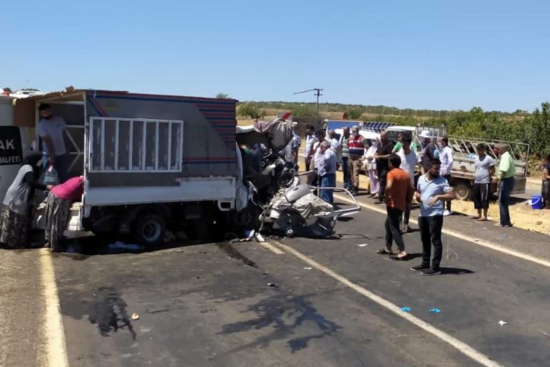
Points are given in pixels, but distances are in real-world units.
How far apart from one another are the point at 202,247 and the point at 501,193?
711cm

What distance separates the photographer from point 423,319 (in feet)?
25.5

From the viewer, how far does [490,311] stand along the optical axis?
809 cm

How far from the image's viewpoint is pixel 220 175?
12432mm

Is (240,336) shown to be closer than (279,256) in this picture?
Yes

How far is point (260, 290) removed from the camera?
9040 millimetres

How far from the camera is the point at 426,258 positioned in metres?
10.2

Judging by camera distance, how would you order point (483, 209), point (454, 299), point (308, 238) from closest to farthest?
point (454, 299) → point (308, 238) → point (483, 209)

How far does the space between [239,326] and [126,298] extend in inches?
71.9

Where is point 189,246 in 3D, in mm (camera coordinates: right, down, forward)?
(-1490, 1097, 12125)

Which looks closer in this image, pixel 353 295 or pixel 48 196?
pixel 353 295

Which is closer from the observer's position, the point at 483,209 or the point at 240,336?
the point at 240,336

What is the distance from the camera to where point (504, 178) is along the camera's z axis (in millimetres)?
15742

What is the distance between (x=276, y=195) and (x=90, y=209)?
13.1 ft

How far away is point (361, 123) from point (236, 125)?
20526 mm

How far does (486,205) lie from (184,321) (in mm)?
9855

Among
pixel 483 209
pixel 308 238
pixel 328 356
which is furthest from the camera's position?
pixel 483 209

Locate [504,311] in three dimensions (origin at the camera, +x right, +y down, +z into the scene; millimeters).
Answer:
(2643, 1479, 8098)

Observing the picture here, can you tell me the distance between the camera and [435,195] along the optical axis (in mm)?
10134

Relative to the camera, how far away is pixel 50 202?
35.8 ft

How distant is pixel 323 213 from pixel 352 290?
4170mm

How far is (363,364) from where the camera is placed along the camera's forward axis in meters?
6.31

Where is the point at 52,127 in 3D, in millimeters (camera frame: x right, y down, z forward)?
(-3776, -943, 11737)
